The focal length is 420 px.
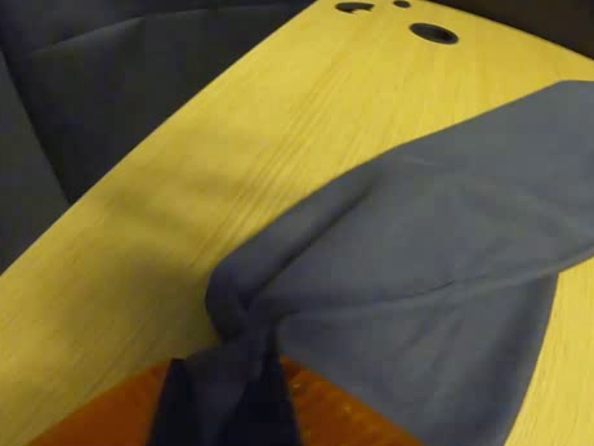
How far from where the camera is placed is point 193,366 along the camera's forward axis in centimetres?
13.7

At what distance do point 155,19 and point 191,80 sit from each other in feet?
0.38

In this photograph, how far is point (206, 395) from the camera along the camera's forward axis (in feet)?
0.42

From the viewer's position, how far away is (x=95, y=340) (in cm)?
14.6

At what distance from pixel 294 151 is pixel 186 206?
0.254 ft

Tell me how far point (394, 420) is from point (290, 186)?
142 mm

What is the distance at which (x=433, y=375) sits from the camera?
147 millimetres

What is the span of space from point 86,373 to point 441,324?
0.476 feet

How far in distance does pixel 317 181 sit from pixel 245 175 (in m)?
0.04

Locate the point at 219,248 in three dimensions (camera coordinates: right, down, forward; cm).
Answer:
(-3.5, 1.3, 18.7)

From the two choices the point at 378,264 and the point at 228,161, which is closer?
the point at 378,264

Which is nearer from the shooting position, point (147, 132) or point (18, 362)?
point (18, 362)

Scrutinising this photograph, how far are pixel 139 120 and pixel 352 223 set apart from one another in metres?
0.47

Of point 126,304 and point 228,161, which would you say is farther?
point 228,161

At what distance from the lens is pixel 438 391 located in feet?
0.47

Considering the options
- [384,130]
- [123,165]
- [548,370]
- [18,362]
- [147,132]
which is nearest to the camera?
[18,362]

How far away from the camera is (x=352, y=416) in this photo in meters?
0.10

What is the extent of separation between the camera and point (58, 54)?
0.41 meters

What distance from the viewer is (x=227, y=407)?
126 mm

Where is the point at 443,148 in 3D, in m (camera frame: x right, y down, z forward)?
(0.096, -0.052, 0.251)

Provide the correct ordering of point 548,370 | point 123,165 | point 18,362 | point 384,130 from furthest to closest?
point 384,130, point 123,165, point 548,370, point 18,362

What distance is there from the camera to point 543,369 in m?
0.15

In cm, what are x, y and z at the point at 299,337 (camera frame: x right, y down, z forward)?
(0.2, 4.9, 15.2)
